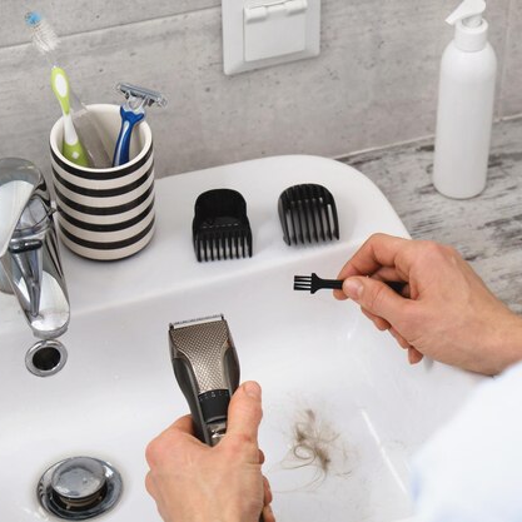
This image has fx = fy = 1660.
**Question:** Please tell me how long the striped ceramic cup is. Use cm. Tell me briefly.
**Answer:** The maximum extent of the striped ceramic cup is roughly 11 cm.

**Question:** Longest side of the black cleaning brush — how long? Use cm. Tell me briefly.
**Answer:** The real-world length of the black cleaning brush comes to approximately 8 cm.

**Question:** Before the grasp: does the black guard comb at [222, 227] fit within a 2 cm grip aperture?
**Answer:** Nope.

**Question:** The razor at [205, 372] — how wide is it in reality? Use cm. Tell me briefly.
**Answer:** The span of the razor at [205, 372] from edge to edge is 4 cm.

